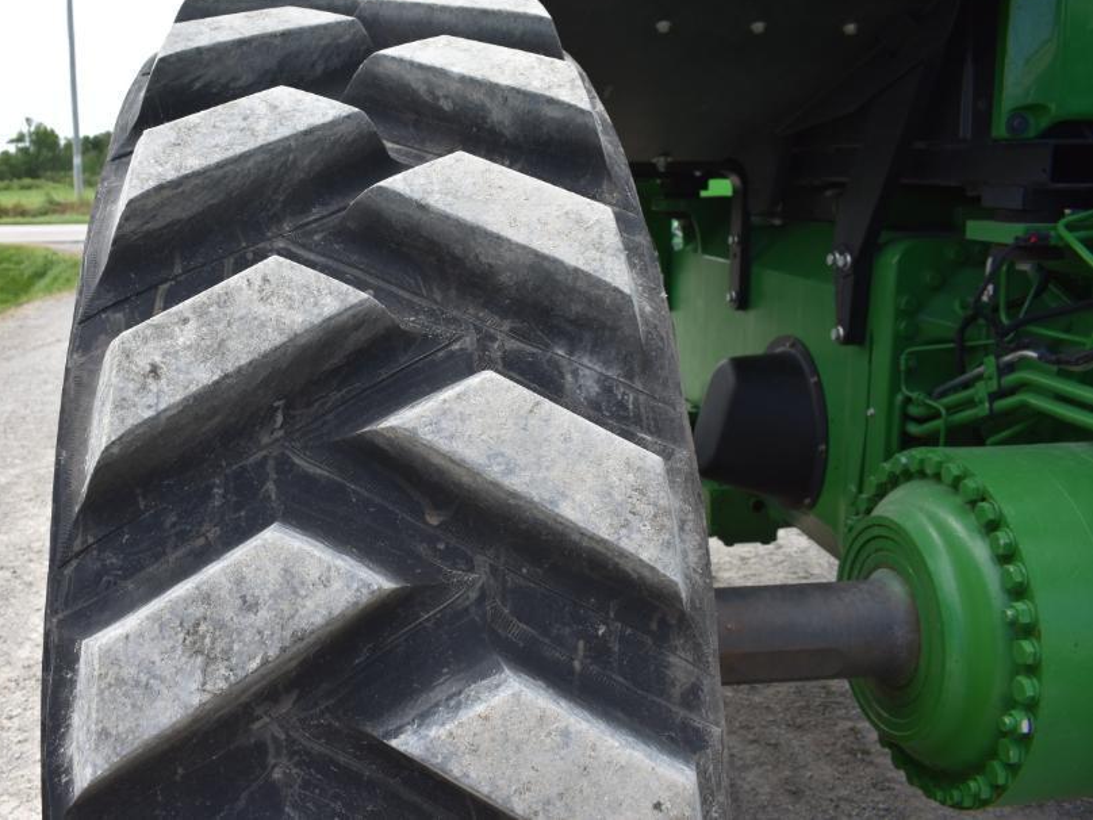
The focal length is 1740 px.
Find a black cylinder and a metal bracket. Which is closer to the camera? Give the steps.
Black cylinder: at (817, 632), depth ≈ 216.8 cm
Metal bracket: at (881, 165), depth ≈ 244.8 cm
Compare the depths: 216.8 < 244.8
Closer: black cylinder
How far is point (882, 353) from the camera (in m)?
2.513
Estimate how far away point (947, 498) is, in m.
2.131
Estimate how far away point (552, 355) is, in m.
1.763
